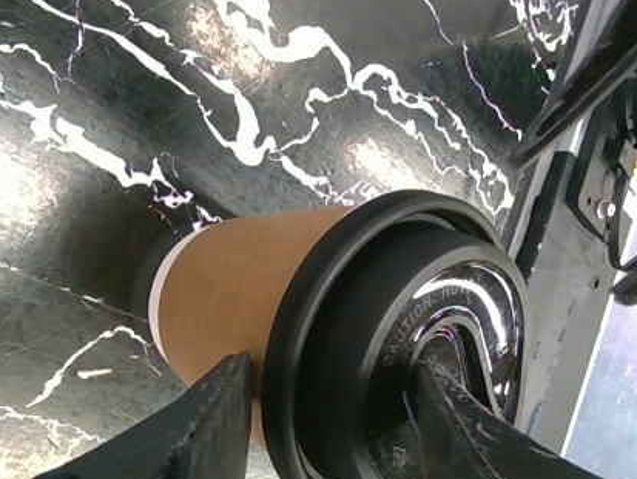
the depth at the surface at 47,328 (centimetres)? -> About 18.8 cm.
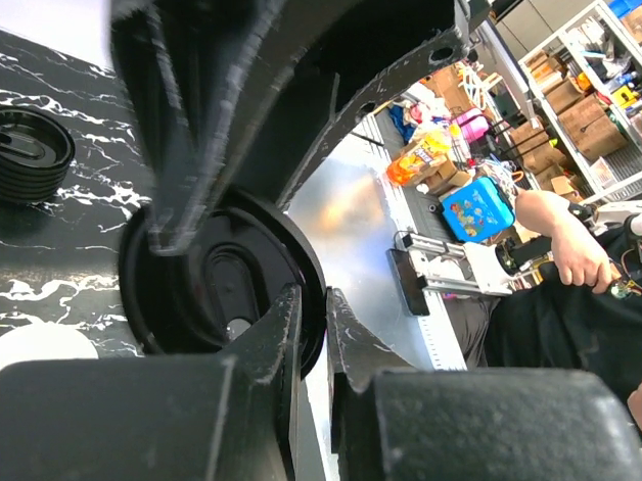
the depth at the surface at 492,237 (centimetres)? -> About 284.1 cm.
